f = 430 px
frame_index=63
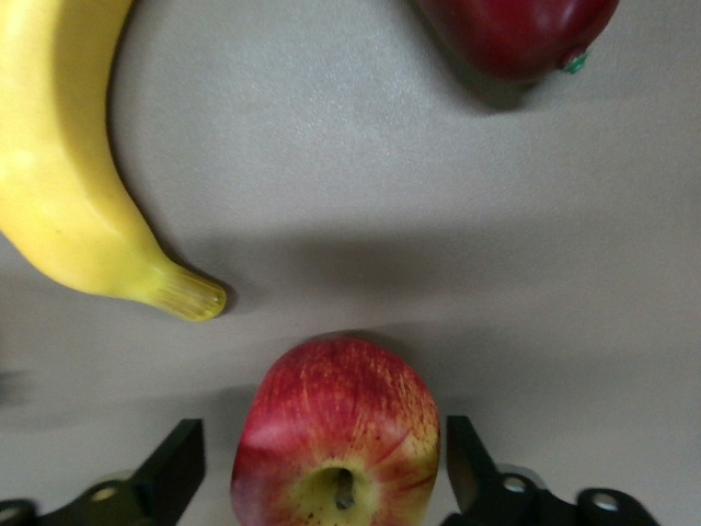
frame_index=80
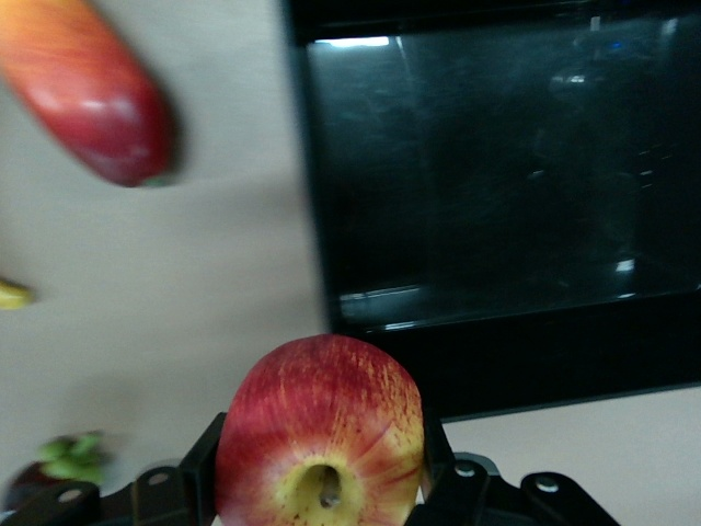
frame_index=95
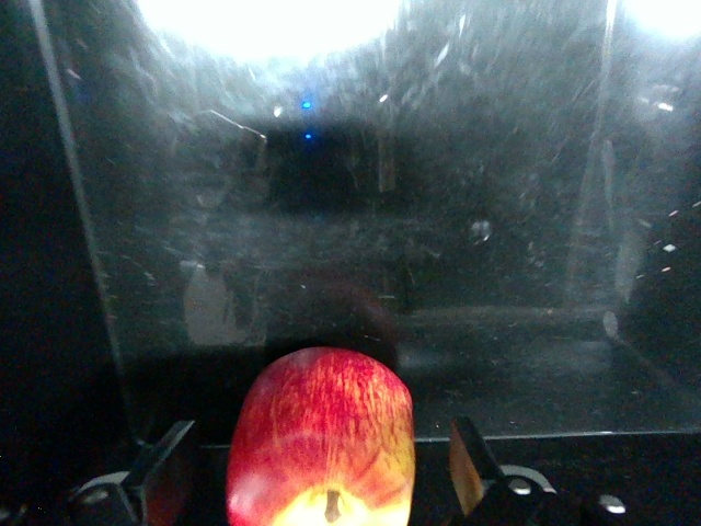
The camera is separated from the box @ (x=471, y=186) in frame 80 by 30.3 cm.
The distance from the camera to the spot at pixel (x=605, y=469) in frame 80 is 41.4 cm.
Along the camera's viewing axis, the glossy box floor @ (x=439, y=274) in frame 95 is 17.4 cm out.
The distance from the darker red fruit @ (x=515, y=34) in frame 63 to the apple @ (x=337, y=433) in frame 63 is 11.9 cm.
